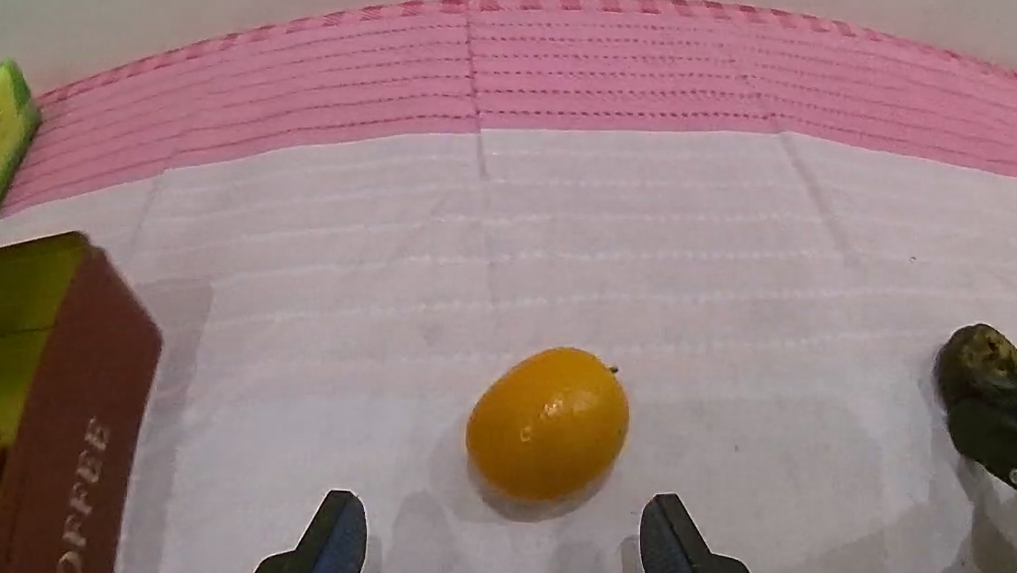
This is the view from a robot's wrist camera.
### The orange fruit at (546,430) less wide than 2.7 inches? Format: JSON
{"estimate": true}

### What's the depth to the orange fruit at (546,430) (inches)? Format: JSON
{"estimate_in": 5.1}

